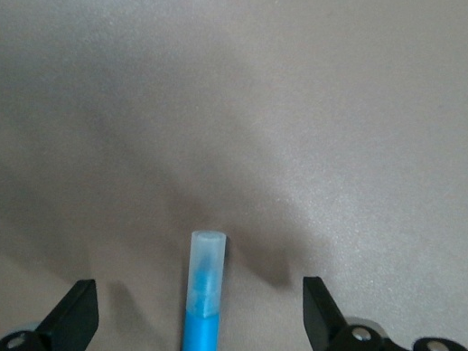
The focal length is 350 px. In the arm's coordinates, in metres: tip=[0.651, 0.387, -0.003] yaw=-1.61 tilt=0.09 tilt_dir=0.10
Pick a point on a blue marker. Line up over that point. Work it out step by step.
Blue marker: pixel (204, 301)
Where the gripper would land: (200, 284)
Offset right in the picture ≈ 0.003 m
Offset up in the picture ≈ -0.004 m
Picture right, in the arm's axes = (cos(yaw), sin(yaw)) = (cos(-1.61), sin(-1.61)) = (-0.039, -0.999)
Picture up, in the arm's axes = (-sin(yaw), cos(yaw)) = (0.999, -0.039)
Move = offset right × picture right + offset up × picture up = 0.003 × (-0.039, -0.999) + (-0.004) × (0.999, -0.039) = (-0.004, -0.003) m
Target = tip + move = (0.651, 0.387) + (-0.004, -0.003) = (0.647, 0.384) m
Distance to move = √((-0.004)² + (-0.003)²) = 0.005 m
Lined up to begin with (within 0.02 m)? 0.005 < 0.02, so yes
